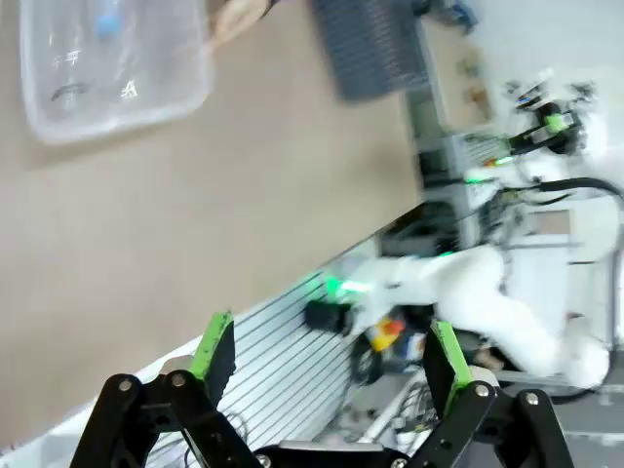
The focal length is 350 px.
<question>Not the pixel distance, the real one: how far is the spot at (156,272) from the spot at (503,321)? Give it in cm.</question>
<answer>67.0 centimetres</answer>
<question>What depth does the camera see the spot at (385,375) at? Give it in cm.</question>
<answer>105.2 centimetres</answer>
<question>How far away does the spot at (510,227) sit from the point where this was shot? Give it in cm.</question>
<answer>182.6 centimetres</answer>
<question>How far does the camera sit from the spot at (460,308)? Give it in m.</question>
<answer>0.686 metres</answer>
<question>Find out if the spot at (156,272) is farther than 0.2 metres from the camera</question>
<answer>yes</answer>
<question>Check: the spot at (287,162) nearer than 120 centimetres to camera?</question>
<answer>yes</answer>
